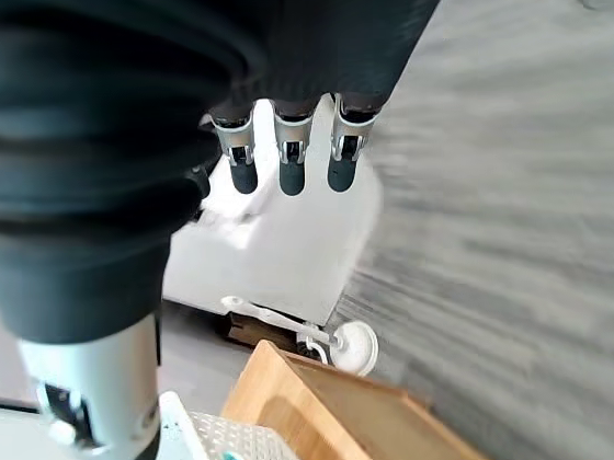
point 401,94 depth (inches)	45
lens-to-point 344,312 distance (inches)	37
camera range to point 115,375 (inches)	4
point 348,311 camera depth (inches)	37
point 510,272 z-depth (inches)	28
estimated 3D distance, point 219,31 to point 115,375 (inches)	4
